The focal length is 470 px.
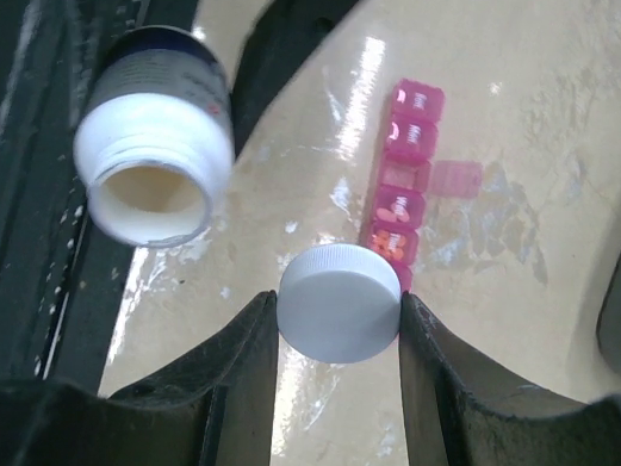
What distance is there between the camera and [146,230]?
15.2cm

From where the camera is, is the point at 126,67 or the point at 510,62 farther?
the point at 510,62

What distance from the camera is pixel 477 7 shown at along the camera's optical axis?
39.4cm

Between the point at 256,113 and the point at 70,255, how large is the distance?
0.737 ft

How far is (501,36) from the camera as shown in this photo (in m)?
0.397

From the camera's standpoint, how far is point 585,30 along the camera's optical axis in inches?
16.10

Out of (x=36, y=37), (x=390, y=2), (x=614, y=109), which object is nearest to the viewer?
(x=36, y=37)

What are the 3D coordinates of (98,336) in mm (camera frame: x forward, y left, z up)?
(350, 154, -76)

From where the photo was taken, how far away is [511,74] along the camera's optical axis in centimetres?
39.8

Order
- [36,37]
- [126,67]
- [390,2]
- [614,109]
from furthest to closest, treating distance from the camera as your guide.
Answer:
[614,109] → [390,2] → [36,37] → [126,67]

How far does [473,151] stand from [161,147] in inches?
12.26

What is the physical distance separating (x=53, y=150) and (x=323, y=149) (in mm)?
194

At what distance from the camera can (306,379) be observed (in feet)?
1.202

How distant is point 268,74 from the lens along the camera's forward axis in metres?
0.180

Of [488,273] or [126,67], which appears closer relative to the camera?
[126,67]

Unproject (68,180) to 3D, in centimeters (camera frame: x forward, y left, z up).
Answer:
(34.4, 17.1, 3.7)

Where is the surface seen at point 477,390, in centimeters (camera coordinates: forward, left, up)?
(7.0, -2.6, -2.4)

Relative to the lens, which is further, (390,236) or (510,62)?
(510,62)

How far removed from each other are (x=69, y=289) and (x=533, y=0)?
0.447 metres

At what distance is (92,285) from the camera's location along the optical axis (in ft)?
1.148

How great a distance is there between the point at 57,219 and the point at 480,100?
34.4cm

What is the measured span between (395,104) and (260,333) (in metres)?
0.290

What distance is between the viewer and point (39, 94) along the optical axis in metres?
0.340
